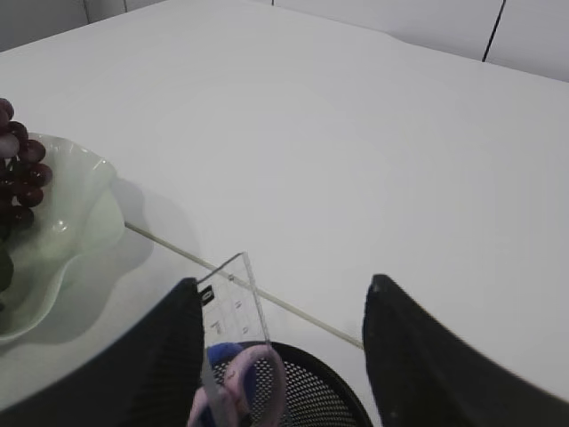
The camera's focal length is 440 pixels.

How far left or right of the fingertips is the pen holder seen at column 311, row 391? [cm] right 1.2 cm
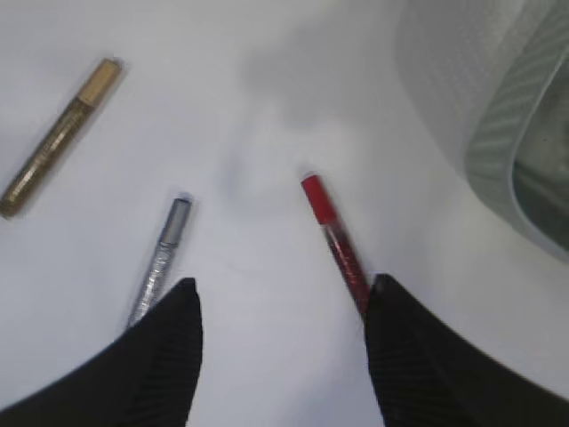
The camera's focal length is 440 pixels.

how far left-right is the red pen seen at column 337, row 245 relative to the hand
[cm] right 4.0 cm
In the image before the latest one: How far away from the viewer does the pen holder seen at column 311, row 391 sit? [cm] roughly 17.3 cm
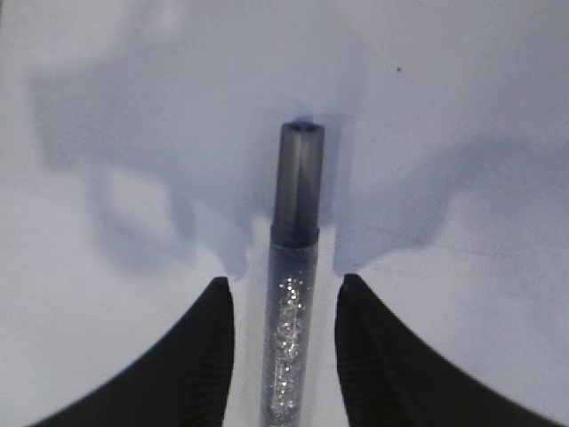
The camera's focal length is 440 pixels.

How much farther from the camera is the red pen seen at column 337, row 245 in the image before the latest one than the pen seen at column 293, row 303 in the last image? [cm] 16.6 cm
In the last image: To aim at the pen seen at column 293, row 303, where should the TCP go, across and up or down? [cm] right 0.4 cm; down 0.9 cm
